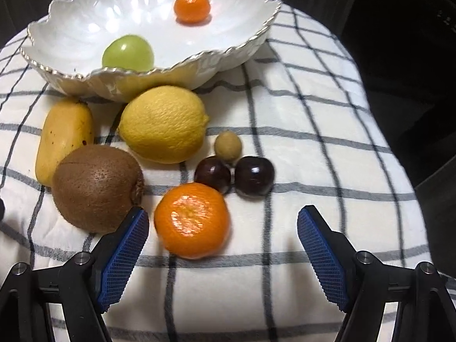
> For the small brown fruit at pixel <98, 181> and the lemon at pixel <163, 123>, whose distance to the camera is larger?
lemon
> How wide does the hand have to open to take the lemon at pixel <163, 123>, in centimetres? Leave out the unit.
5.9
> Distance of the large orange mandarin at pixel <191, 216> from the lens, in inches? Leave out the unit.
4.9
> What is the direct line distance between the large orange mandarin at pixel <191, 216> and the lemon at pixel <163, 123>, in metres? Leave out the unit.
0.059
